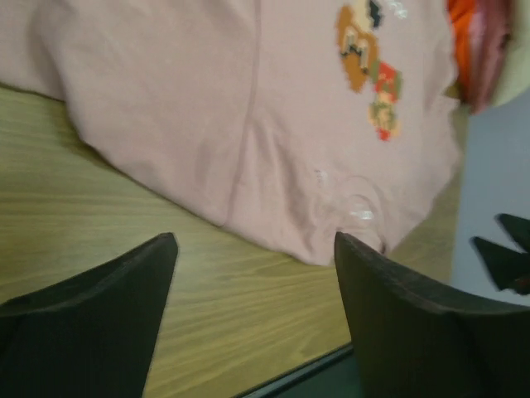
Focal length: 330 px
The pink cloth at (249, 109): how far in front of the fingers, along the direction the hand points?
5.6 inches.
